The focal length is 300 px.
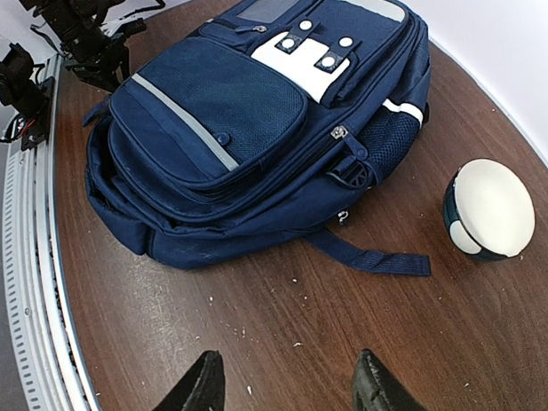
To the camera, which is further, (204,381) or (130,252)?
(130,252)

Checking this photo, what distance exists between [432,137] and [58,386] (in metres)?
0.596

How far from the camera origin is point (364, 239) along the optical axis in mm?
319

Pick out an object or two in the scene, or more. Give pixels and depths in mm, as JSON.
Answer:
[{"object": "white bowl", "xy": [491, 206], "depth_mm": 268}, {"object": "table", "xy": [393, 330], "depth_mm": 275}]

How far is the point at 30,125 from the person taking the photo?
435 mm

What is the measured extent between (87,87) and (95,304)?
16.26 inches

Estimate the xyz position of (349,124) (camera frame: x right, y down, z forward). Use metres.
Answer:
(0.073, -0.078, 0.279)

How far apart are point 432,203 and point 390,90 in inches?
5.71

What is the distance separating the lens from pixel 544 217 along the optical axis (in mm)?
304

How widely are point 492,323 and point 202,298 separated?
12.95 inches

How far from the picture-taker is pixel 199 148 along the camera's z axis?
0.266m

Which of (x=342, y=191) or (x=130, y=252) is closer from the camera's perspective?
(x=342, y=191)

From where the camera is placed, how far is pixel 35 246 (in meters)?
0.347

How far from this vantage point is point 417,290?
29.0cm

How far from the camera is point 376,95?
283mm

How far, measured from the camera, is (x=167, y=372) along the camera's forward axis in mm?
274

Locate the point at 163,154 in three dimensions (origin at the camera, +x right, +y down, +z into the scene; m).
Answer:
(-0.104, -0.047, 0.269)

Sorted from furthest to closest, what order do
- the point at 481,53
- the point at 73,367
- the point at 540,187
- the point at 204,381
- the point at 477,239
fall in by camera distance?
the point at 481,53, the point at 540,187, the point at 73,367, the point at 477,239, the point at 204,381
